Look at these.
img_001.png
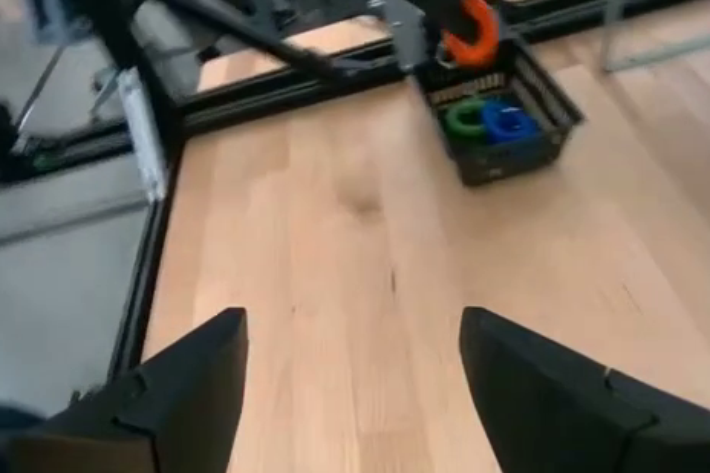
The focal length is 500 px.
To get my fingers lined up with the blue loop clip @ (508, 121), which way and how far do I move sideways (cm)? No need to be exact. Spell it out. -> Right: eighteen centimetres
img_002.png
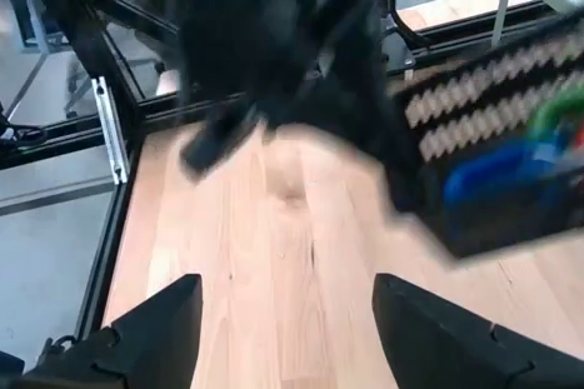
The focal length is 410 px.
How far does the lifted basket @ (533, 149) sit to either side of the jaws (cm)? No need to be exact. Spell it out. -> Right: thirteen centimetres
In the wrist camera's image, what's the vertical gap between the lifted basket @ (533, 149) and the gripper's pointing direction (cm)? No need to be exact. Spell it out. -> Up: two centimetres
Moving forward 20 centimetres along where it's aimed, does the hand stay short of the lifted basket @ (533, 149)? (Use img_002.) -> Nope
